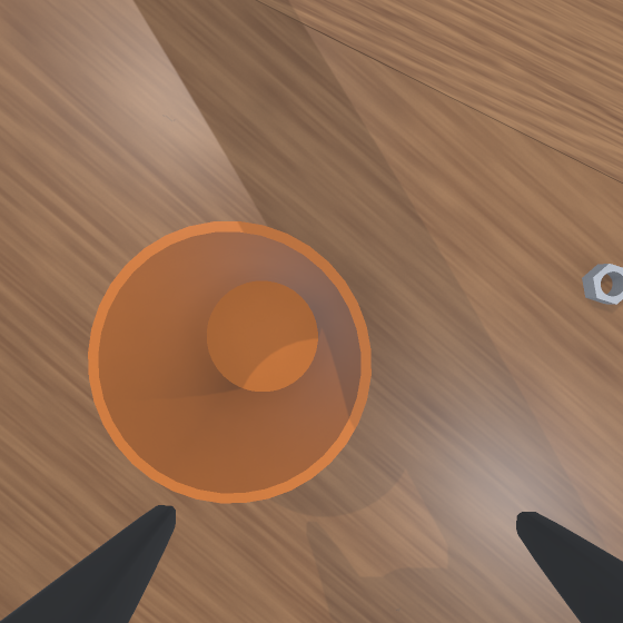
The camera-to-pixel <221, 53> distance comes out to 19.9 centimetres.
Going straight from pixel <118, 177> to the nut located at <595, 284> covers 22.1 centimetres.
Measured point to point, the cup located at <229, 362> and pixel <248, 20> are 15.5 centimetres apart.
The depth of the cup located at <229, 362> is 20.1 centimetres.
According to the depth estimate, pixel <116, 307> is 12.8 centimetres from the camera.
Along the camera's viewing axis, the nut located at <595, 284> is 19.3 centimetres out.
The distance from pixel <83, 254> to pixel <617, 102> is 25.3 centimetres.
